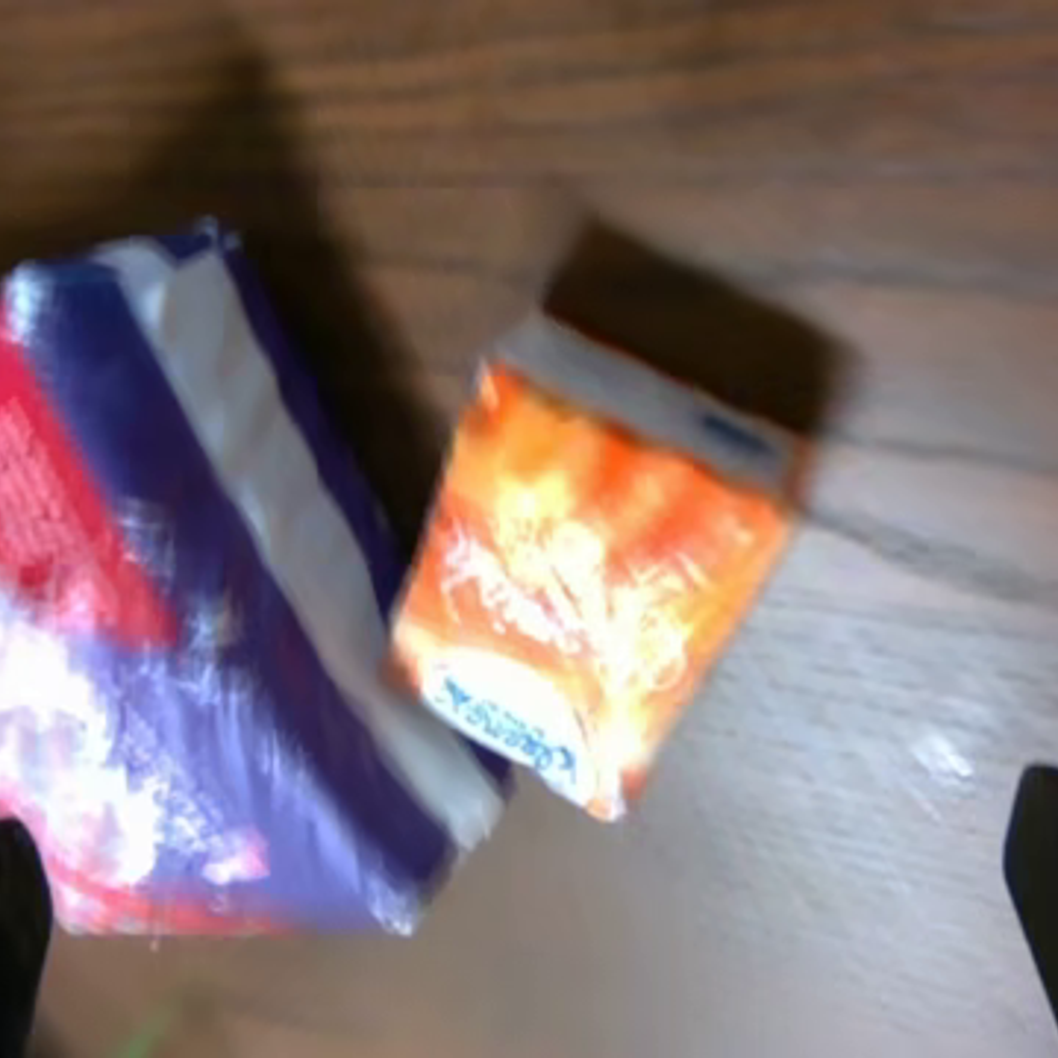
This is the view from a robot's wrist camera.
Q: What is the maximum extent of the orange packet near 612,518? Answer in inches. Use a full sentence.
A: The longest visible dimension of the orange packet near 612,518 is 2.7 inches.
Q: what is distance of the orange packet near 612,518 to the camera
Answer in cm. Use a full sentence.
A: The orange packet near 612,518 lies at roughly 13.5 centimetres from the camera.
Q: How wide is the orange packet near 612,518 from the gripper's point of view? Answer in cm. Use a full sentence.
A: The orange packet near 612,518 is approximately 4.8 centimetres in width.
